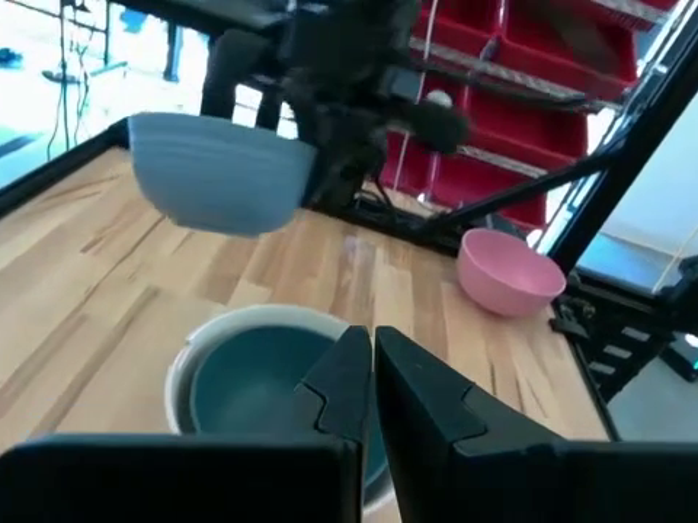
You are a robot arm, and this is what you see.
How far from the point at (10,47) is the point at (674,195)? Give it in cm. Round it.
About 431 centimeters, straight-line.
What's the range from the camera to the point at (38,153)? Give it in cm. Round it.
The camera is 225 centimeters from the point at (38,153).
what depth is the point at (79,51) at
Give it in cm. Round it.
The camera is 317 centimeters from the point at (79,51).
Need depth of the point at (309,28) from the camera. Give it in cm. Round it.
Roughly 29 centimeters.
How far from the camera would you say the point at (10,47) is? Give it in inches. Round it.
It's 118 inches away.
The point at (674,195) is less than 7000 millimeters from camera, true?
yes
